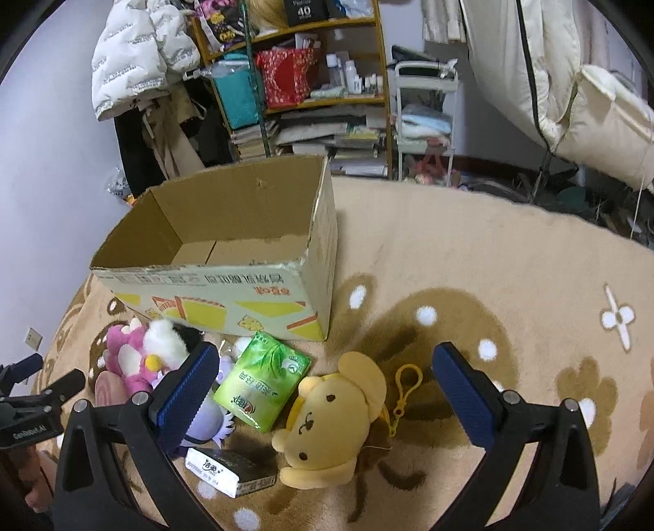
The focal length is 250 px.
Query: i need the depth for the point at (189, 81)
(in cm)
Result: approx. 76.7cm
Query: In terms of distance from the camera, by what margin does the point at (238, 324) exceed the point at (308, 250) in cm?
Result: approx. 6.3cm
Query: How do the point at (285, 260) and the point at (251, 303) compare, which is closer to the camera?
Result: the point at (251, 303)
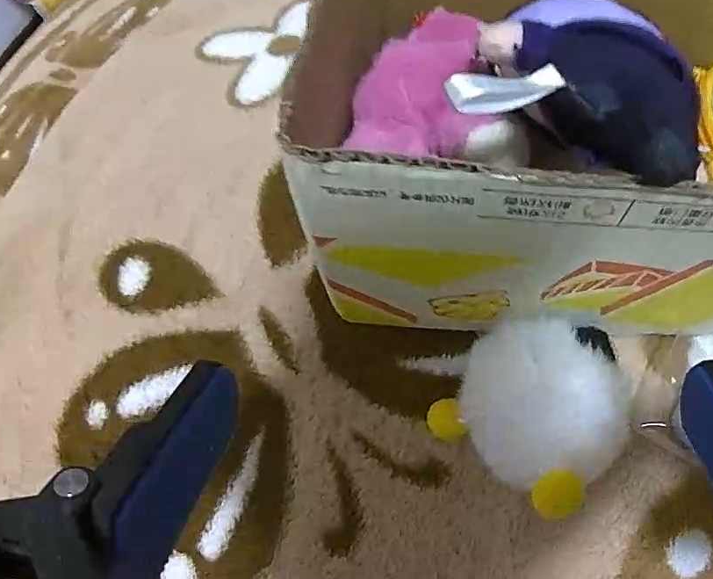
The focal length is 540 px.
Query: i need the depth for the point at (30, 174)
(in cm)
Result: approx. 27.1cm
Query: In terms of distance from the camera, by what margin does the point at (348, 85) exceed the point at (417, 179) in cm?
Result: approx. 5.6cm
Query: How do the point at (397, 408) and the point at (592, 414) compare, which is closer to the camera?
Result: the point at (592, 414)
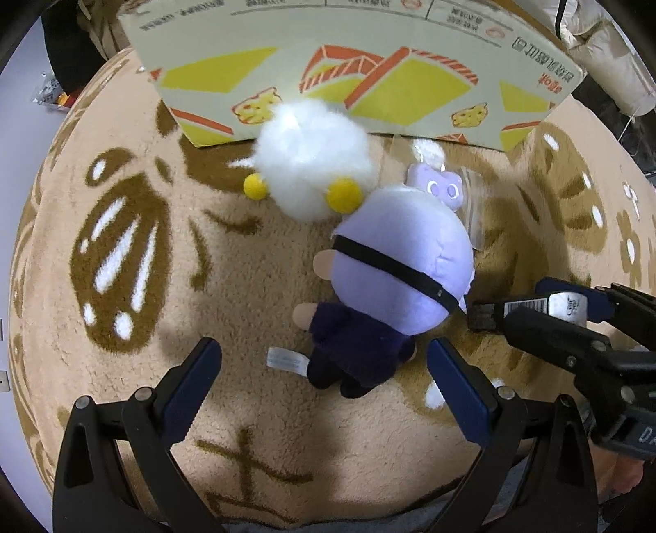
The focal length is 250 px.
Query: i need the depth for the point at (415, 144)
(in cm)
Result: approx. 15.0cm
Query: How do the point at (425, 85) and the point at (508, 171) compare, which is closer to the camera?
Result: the point at (425, 85)
